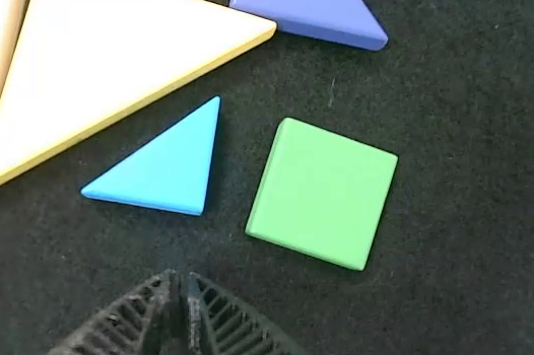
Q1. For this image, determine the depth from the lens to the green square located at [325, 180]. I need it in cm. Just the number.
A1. 13.1

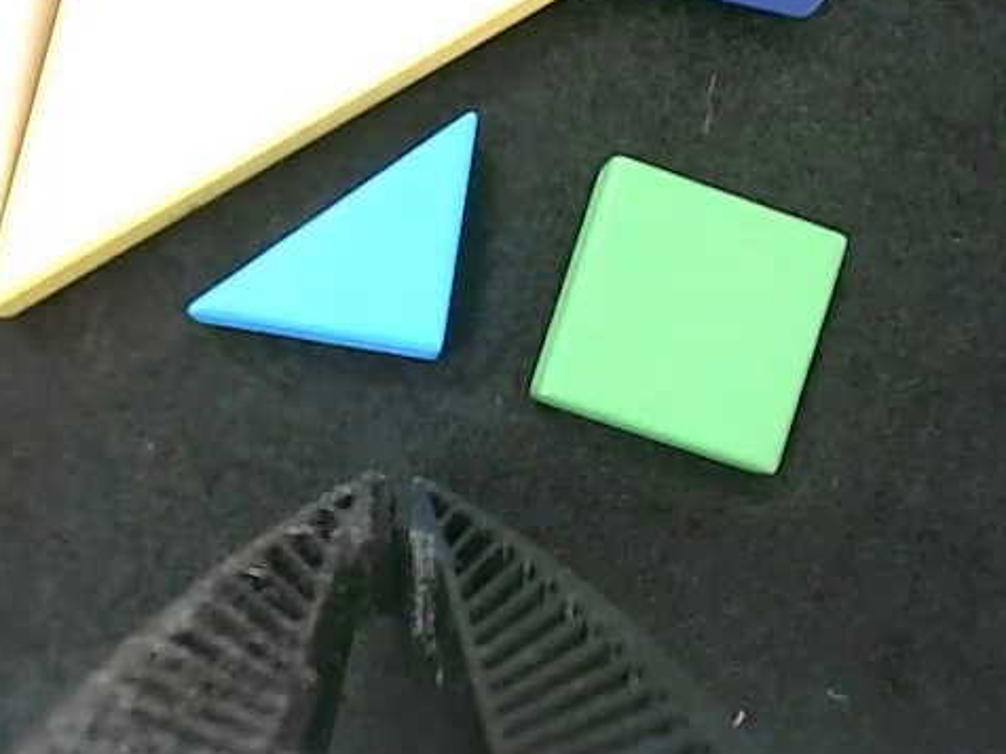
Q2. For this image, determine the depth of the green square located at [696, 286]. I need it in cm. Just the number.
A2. 13.1

